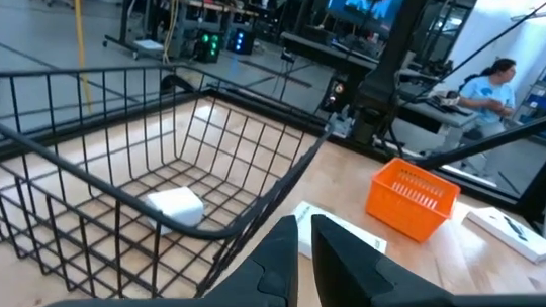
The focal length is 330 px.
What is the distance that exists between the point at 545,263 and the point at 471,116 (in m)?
0.879

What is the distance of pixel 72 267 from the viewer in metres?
0.247

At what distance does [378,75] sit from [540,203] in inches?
15.91

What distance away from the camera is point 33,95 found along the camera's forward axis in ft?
6.951

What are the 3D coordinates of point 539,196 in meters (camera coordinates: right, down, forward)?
(0.522, 0.084, 0.634)

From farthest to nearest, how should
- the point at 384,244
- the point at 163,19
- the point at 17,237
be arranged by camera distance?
the point at 163,19 > the point at 384,244 > the point at 17,237

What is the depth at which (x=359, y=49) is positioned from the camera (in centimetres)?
135.0

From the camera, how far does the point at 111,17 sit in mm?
4825

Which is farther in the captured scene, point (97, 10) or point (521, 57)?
point (97, 10)

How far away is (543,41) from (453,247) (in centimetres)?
483.9

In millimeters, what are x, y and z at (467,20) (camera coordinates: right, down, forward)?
(2493, -1700, 4245)

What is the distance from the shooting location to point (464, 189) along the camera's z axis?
67.4cm

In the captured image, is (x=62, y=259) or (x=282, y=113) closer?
(x=62, y=259)

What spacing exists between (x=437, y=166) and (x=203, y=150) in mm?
487

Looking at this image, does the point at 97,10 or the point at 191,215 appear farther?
the point at 97,10

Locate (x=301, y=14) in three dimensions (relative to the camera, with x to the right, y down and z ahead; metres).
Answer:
(0.119, -0.571, 1.371)

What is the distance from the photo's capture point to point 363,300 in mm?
59

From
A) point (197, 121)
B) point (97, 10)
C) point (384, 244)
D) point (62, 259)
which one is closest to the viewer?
point (62, 259)

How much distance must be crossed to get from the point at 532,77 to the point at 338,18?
4.069 metres

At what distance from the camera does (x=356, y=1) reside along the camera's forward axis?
52.87 inches

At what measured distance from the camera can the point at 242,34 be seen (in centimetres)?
454.0

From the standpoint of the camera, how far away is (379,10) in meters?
1.491

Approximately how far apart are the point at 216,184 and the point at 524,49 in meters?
5.010
